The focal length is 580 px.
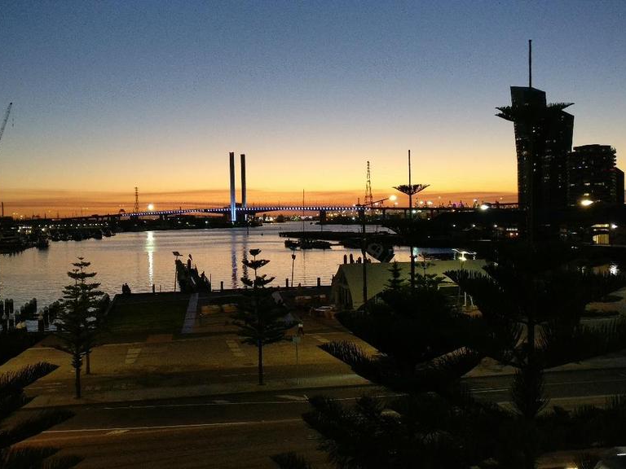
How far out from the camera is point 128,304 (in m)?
35.1

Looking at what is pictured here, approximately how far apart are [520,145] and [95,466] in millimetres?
9757

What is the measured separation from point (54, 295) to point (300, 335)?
35949 millimetres

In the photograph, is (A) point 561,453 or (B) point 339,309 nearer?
(A) point 561,453

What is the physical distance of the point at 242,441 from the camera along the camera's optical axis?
39.6 ft

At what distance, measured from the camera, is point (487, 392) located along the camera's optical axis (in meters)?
15.8

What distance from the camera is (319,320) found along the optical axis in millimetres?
28336

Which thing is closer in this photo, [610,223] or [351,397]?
[351,397]

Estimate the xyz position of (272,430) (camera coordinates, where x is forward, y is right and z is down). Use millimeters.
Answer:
(12812, -893, 4320)

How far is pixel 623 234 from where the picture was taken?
74964 millimetres

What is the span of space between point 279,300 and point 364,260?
5490 mm

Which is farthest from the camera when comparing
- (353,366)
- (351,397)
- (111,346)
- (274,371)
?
(111,346)

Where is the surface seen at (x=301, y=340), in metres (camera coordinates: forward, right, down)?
(23.28, -0.48, 4.25)

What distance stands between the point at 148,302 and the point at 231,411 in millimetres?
23081

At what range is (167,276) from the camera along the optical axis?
67570 mm

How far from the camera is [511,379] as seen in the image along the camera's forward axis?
16669mm

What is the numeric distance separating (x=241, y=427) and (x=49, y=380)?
798 cm

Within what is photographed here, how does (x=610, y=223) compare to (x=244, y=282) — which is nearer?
(x=244, y=282)

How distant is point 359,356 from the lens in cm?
777

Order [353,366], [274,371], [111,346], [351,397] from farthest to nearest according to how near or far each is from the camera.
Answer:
1. [111,346]
2. [274,371]
3. [351,397]
4. [353,366]

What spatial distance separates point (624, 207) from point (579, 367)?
215ft

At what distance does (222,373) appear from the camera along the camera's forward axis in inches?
721

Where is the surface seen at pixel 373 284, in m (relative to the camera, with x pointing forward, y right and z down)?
(28.86, 2.96, 2.47)
